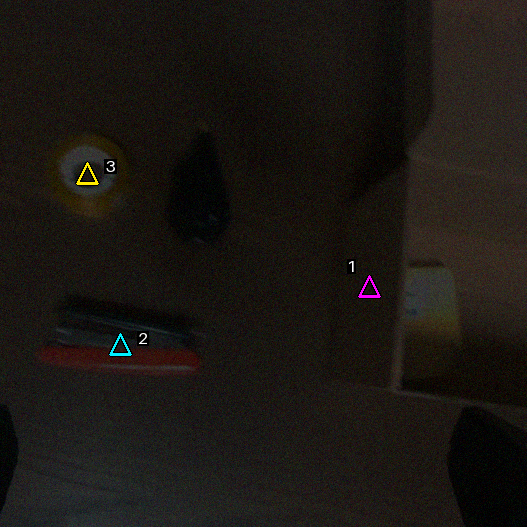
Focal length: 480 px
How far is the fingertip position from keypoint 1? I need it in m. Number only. 0.229
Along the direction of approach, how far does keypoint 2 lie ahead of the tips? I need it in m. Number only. 0.189
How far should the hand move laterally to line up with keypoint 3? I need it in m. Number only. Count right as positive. -0.104
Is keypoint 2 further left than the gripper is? yes
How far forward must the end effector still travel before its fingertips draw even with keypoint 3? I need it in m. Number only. 0.270
